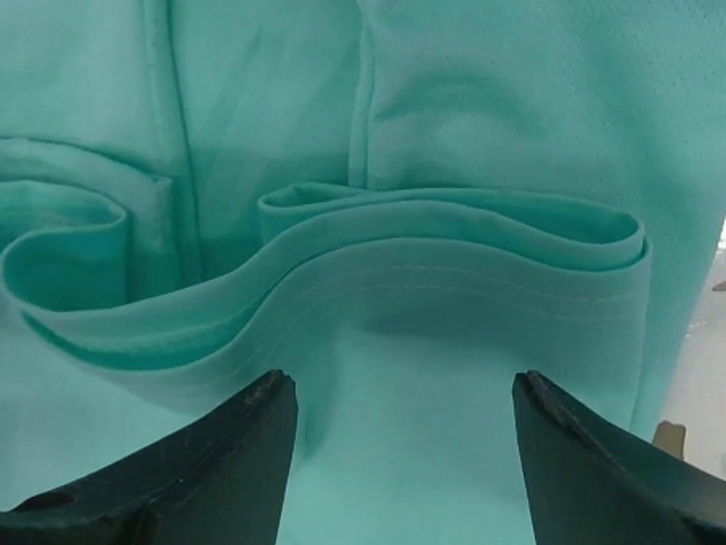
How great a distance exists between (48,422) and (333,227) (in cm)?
12.7

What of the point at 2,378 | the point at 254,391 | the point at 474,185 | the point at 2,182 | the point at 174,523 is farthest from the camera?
the point at 2,378

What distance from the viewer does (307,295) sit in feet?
0.507

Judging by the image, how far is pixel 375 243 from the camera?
0.150m

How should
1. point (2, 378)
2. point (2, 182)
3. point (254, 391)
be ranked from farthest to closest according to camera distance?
point (2, 378) → point (2, 182) → point (254, 391)

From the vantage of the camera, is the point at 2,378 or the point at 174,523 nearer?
the point at 174,523

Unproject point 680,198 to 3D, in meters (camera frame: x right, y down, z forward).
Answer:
(0.078, -0.018, 0.150)

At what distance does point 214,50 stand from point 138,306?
69mm

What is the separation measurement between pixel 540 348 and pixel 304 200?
0.070 metres

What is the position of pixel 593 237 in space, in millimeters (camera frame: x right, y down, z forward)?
(55, -9, 149)

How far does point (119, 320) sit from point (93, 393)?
69 millimetres

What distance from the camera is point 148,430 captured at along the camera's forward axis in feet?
0.663

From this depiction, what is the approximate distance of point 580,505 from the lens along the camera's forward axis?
91 millimetres

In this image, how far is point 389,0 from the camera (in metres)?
0.143

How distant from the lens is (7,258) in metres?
0.147

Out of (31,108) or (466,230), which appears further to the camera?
(31,108)

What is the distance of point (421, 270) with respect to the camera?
0.150 meters

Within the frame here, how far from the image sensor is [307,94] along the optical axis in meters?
0.165

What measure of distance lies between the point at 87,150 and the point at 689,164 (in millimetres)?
154

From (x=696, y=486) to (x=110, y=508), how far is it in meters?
0.071

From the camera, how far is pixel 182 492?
7.9cm

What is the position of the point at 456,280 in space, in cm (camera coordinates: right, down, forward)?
(2.2, 0.2, 14.9)

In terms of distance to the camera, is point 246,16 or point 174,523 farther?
point 246,16
